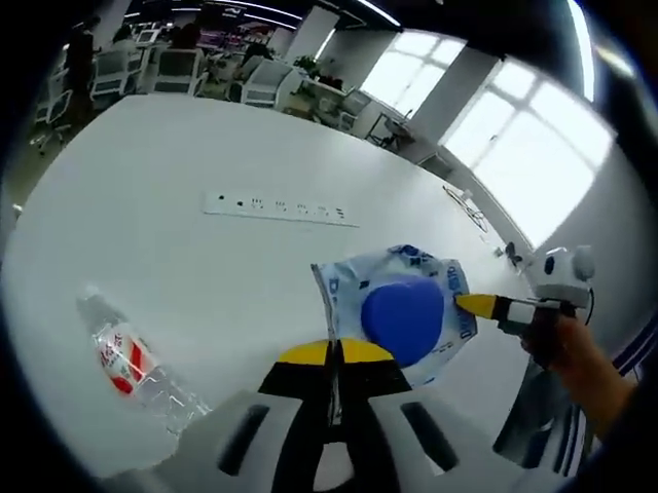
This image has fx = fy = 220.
Input: what depth is the point at 415,98 at
Give it in mm.
Output: 2580 mm.
Input: Quick one: depth of the white table near 154,205, in mm?
Output: 230 mm.
Input: Which is at less depth: the point at 403,106 or the blue-and-white wipes pack near 401,313?
Output: The blue-and-white wipes pack near 401,313.
Input: The white power strip near 278,209 is how far from the camera, in mm?
Output: 354 mm.
Input: Is the point at 355,104 nearer to the camera than the point at 215,199, or the other way round?
Output: The point at 215,199.
Input: Distance, the white power strip near 278,209 to the white table near 154,205, in mm?
Output: 207 mm.
Input: what is the distance from camera to the point at 323,130 minus the distance to the point at 264,126
Give it in mm.
Output: 212 mm.
